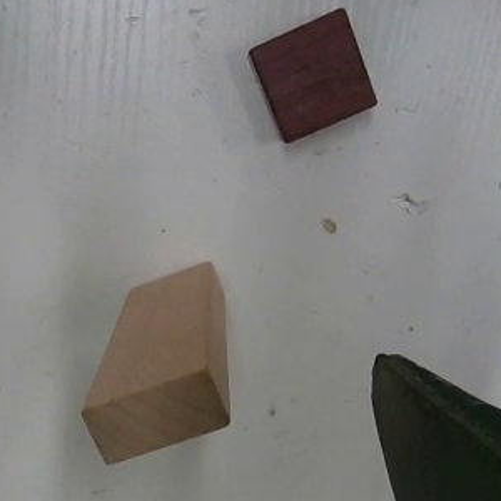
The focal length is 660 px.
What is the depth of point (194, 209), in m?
0.21
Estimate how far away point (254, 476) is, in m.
0.25
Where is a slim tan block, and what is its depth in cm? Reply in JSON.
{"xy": [157, 393], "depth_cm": 14.0}
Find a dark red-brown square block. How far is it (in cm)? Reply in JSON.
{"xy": [309, 70], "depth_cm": 18.9}
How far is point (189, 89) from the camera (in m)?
0.20
